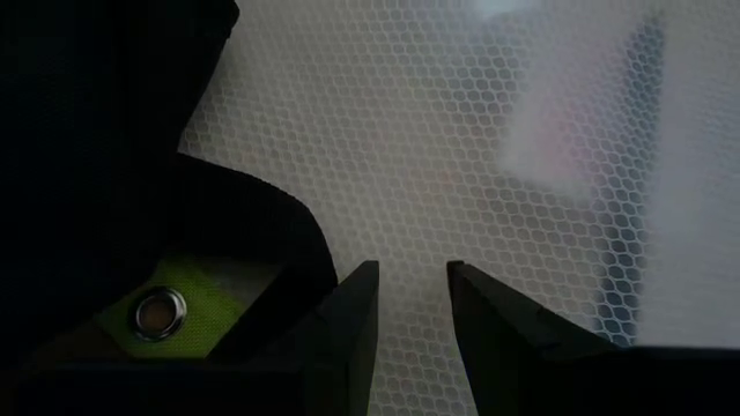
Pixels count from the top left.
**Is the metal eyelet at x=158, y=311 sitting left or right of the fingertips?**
left

